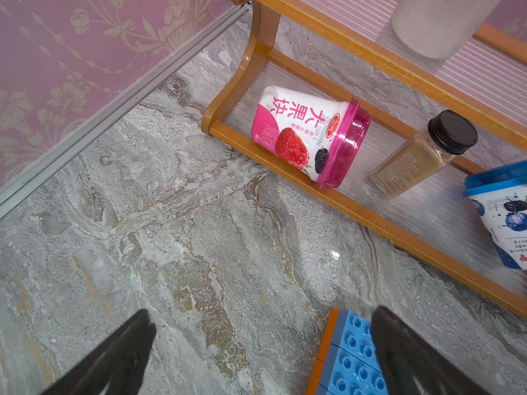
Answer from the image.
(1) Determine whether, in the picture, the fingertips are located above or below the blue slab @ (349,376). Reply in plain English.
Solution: The fingertips appear above the blue slab @ (349,376) in the picture.
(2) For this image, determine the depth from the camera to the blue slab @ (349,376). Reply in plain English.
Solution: Measured from the camera, the blue slab @ (349,376) is 7.6in away.
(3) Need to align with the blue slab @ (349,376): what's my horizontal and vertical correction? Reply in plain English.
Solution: The planar move that aligns the end effector with the blue slab @ (349,376) is 2.9in to the right and 5.2in down.
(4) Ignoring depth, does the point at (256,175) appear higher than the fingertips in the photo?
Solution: Yes.
